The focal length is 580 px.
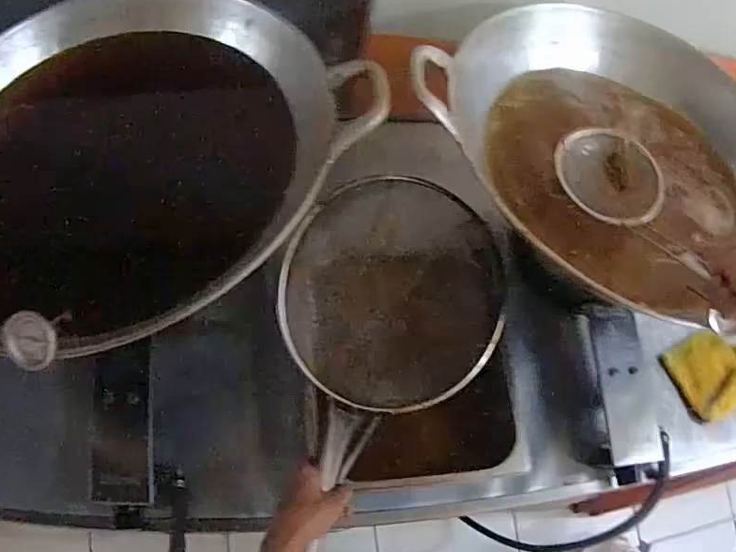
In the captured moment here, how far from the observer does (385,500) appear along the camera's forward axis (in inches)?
24.78

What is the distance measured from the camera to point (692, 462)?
770 mm

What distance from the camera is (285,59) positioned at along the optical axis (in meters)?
0.68

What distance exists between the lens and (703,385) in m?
0.79

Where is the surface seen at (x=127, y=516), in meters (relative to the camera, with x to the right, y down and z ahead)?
(-0.304, 0.293, 0.625)

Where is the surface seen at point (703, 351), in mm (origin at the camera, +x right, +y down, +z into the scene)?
(550, 125, 832)

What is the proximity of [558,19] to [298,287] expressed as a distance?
545 millimetres

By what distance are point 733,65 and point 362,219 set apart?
97.8cm

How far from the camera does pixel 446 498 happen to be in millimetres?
679

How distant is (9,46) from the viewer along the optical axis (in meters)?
0.65

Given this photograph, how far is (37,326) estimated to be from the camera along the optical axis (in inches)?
17.08

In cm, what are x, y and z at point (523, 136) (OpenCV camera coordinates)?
(20.7, -19.0, 74.3)

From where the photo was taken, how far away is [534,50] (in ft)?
2.56

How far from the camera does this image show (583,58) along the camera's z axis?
80.1 cm
